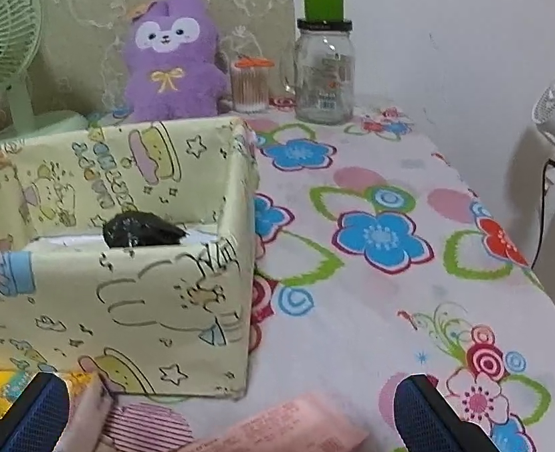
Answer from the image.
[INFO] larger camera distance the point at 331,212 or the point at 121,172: point at 331,212
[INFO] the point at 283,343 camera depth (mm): 233
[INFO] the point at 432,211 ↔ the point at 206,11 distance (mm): 426
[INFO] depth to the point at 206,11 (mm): 542
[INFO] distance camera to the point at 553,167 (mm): 577
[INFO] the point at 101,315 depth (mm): 158
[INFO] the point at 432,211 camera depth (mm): 358
